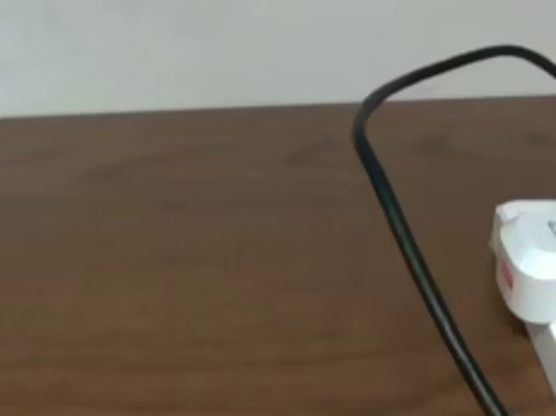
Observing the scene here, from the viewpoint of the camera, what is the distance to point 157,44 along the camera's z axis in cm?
60.0

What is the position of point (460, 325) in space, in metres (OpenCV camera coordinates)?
(0.088, 0.056, 0.369)

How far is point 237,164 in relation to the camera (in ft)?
1.740

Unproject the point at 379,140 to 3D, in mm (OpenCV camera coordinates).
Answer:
(72, -47, 549)

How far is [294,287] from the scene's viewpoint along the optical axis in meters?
0.404

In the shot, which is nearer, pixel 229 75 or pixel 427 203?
pixel 427 203

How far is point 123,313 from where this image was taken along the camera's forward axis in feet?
1.300

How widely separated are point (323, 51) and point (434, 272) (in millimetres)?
251

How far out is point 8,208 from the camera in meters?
0.501

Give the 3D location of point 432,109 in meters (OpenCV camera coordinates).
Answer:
(0.117, -0.074, 0.589)

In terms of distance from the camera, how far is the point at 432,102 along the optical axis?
603 millimetres

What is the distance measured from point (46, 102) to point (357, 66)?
0.806 ft

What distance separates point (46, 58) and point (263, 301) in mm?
315

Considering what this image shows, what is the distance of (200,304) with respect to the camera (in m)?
0.398

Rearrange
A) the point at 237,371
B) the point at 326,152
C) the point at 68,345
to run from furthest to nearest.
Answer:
the point at 326,152 > the point at 68,345 > the point at 237,371

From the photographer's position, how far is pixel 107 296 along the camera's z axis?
410 millimetres

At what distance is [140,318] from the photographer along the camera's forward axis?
39.1cm

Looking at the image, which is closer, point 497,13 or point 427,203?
point 427,203

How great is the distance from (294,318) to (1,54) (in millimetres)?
356

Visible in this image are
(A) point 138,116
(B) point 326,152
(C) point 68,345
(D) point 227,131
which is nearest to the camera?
(C) point 68,345

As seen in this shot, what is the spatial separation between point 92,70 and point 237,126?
124 mm

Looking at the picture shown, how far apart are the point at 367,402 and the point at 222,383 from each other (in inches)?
2.55

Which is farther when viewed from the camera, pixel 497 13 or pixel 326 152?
pixel 497 13
